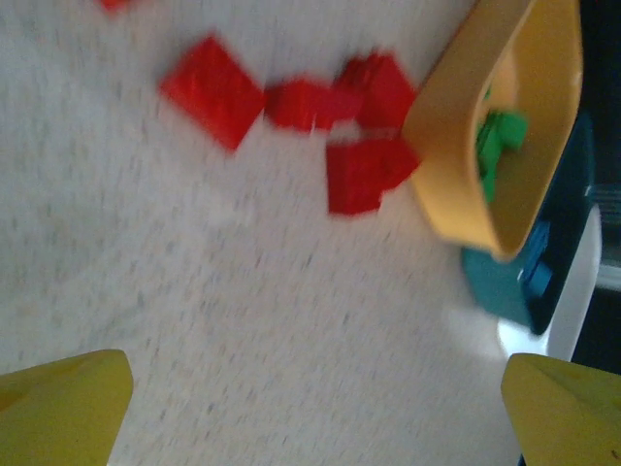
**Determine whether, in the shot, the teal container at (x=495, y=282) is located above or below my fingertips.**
Above

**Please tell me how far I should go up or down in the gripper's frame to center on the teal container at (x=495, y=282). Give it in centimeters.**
14.1 down

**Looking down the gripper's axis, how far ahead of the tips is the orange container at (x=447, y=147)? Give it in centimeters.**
18.8

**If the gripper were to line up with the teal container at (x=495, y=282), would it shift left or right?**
right

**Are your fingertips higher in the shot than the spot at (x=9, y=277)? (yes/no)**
No

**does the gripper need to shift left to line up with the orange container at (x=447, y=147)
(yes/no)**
No

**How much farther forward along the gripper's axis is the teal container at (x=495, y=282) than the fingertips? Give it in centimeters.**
24.6

